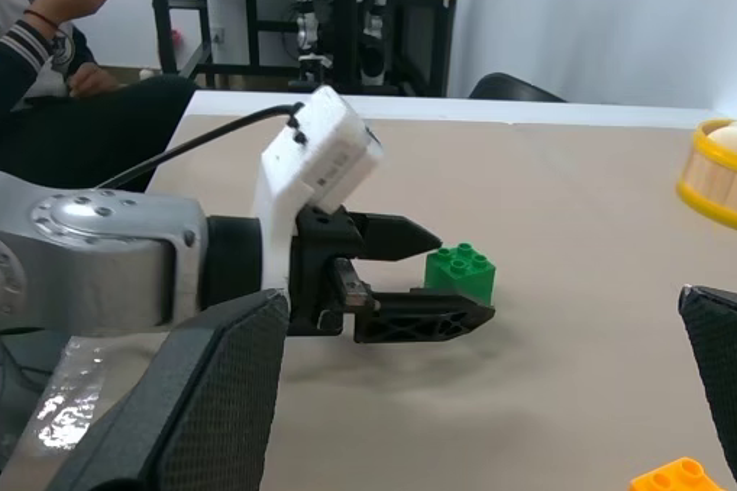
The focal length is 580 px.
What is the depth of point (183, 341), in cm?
7.3
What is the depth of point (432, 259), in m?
0.332
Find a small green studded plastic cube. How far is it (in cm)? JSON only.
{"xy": [462, 270], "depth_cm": 32.4}
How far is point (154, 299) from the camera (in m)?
0.232
